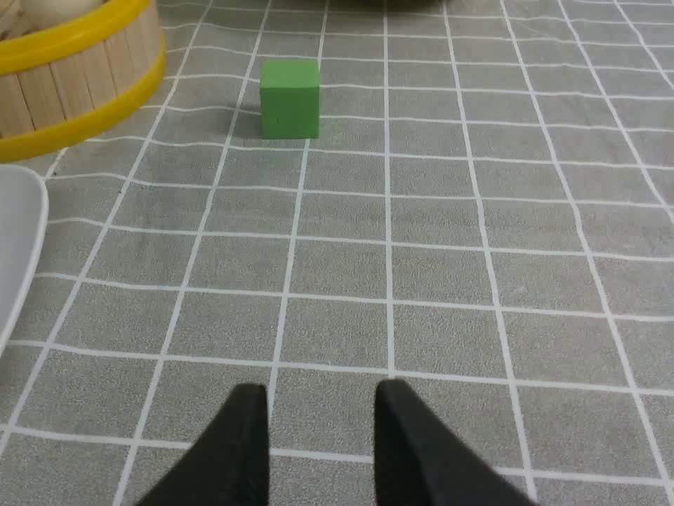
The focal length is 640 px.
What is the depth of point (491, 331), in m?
0.27
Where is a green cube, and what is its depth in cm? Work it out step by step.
Pixel: (290, 98)
Edges: (289, 59), (289, 139)
Size in pixels = 139 - 59 = 80 px
Real size ~ 4.6 cm
Distance = focal length * real size / size in pixels = 640 * 4.6 / 80 = 36.8 cm
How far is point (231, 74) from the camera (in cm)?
42.5
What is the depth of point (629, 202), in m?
0.33
